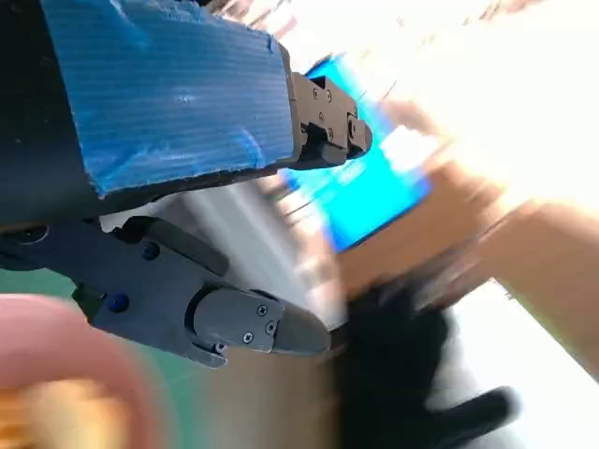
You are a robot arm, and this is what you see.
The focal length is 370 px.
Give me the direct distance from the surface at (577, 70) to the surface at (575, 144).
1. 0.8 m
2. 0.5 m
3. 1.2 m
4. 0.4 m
2
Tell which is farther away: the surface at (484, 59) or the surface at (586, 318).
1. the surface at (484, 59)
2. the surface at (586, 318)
1
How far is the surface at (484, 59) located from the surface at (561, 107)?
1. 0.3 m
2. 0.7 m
2
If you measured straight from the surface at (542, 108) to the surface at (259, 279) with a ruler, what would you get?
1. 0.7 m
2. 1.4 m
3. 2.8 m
3
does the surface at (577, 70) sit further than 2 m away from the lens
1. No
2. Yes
2
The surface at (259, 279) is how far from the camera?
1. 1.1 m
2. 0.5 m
1
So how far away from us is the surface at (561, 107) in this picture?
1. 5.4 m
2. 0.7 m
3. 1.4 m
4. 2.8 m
4
